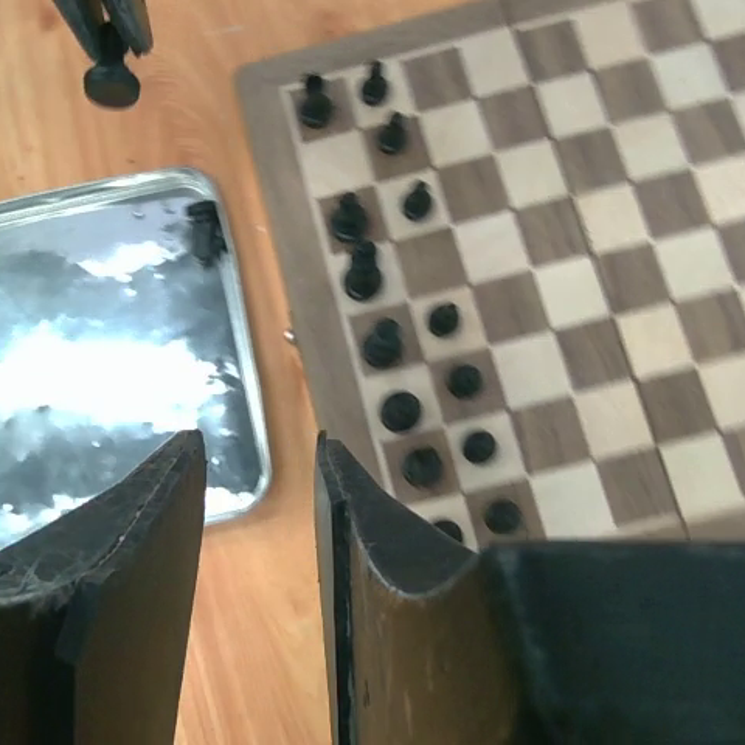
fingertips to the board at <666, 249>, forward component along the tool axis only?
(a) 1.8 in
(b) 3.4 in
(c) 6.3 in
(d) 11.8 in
c
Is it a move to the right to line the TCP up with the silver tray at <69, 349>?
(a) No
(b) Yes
a
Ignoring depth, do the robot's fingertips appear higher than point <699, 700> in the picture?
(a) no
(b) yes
b
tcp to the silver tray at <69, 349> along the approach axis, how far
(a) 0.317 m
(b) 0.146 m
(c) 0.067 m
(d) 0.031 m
b
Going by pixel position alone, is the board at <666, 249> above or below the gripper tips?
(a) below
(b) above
b
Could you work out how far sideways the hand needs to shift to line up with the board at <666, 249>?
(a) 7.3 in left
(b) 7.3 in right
b
